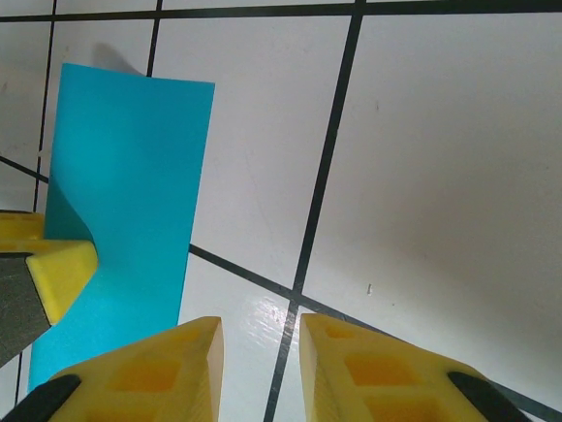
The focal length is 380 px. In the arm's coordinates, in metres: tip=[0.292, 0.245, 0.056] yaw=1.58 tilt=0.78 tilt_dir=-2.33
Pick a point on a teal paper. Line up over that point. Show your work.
Teal paper: pixel (130, 136)
Going straight down, the gripper lands at: (337, 298)
Offset right in the picture ~ -0.102 m
Offset up in the picture ~ 0.068 m
Picture right, in the arm's axes = (cos(yaw), sin(yaw)) = (cos(1.58), sin(1.58)) = (-0.009, 1.000)
Picture up, in the arm's axes = (-sin(yaw), cos(yaw)) = (-1.000, -0.009)
Move = offset right * picture right + offset up * picture up = -0.102 * (-0.009, 1.000) + 0.068 * (-1.000, -0.009) = (-0.067, -0.103) m
Target = tip + move = (0.292, 0.245) + (-0.067, -0.103) = (0.225, 0.142) m
Length of the move = sqrt((-0.067)**2 + (-0.103)**2) = 0.123 m
Lined up already (within 0.02 m)? 0.123 >= 0.02, so no
